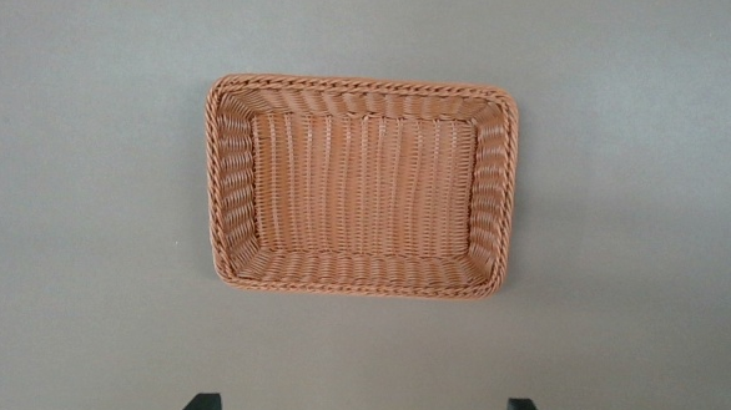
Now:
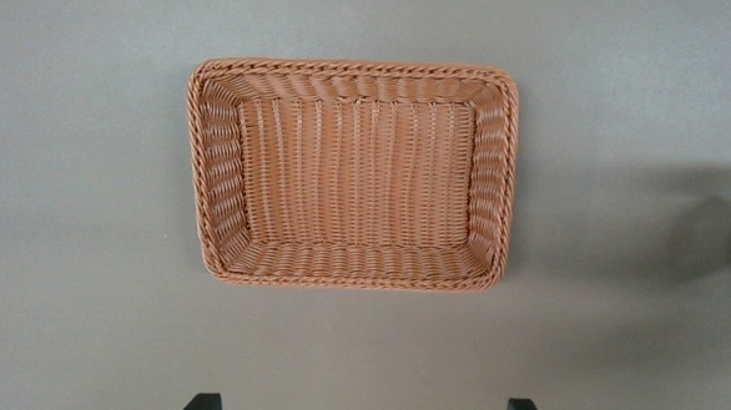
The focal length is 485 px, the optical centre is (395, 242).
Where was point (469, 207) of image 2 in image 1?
[470, 219]
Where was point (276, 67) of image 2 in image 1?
[290, 83]
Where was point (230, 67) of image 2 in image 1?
[247, 82]
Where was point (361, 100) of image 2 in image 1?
[369, 116]
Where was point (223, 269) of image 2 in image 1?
[233, 275]
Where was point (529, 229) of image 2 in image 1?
[527, 242]
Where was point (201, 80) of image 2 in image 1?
[219, 94]
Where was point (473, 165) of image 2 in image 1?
[474, 179]
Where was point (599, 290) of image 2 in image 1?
[593, 302]
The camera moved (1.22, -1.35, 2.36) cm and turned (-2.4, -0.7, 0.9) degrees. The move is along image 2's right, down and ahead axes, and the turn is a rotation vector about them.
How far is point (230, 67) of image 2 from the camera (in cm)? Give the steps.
Same point in image 1: (247, 82)
Lens distortion: small
With the camera's turn undone = (247, 82) rotated by (2.4, 0.7, -0.9) degrees = (249, 62)
Parallax in x = 249 − 230 = 19 px
Pixels from centre = 249 − 395 = -146 px
Depth = (focal length × move right − pixels from centre × move ahead) ÷ parallax = (485 × 1.22 − (-146) × 2.36) ÷ 19 = (591.7 − (-344.56)) ÷ 19 = 936.26 ÷ 19 = 49.3 cm
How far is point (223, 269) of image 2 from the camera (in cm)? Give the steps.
Same point in image 1: (233, 275)
Lens distortion: small
With the camera's turn undone = (233, 275) rotated by (2.4, 0.7, -0.9) degrees = (240, 257)
Parallax in x = 240 − 223 = 17 px
Pixels from centre = 240 − 395 = -155 px
Depth = (focal length × move right − pixels from centre × move ahead) ÷ parallax = (485 × 1.22 − (-155) × 2.36) ÷ 17 = (591.7 − (-365.8)) ÷ 17 = 957.5 ÷ 17 = 56.3 cm
